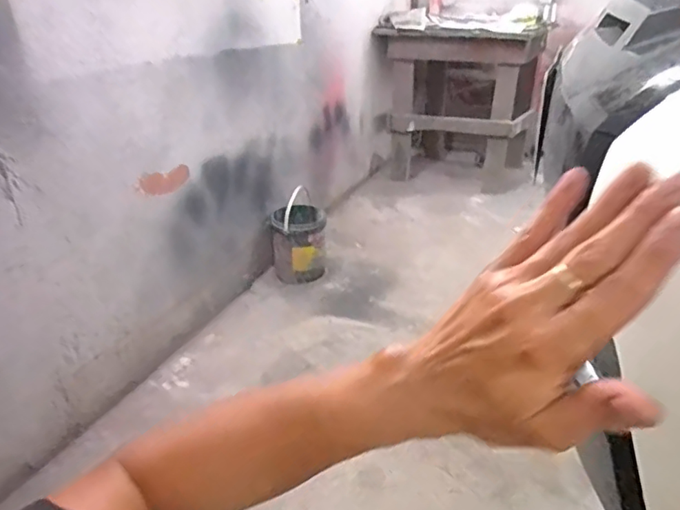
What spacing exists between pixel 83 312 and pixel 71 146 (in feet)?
1.14

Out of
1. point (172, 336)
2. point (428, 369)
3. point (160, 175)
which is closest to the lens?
point (428, 369)

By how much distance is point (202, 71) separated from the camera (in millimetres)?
1348

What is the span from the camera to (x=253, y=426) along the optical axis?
0.32m

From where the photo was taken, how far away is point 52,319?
106.4 cm

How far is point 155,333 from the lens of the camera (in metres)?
1.38

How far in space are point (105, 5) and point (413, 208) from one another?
140.1 cm

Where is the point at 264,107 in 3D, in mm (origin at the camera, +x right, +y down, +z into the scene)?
(-231, -451, 1626)

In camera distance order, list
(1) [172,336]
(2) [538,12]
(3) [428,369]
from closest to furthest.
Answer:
(3) [428,369] < (1) [172,336] < (2) [538,12]

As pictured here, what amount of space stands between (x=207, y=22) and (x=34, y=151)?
0.55 m

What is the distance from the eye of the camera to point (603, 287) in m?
0.24

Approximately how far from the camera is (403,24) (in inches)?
94.63

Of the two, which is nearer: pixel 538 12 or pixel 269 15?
pixel 269 15

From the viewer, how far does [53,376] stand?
1.07 m

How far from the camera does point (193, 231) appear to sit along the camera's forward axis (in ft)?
4.63

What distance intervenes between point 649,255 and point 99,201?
1135 mm

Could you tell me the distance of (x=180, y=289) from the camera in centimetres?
143.5

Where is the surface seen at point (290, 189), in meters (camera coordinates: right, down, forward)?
(-0.173, -0.229, 1.851)

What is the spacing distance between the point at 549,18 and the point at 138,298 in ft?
7.59

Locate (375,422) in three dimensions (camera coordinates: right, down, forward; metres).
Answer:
(0.020, 0.096, 0.305)

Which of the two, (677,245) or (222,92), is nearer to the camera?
(677,245)

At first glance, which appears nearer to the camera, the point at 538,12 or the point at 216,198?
the point at 216,198

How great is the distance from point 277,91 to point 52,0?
78.1 centimetres
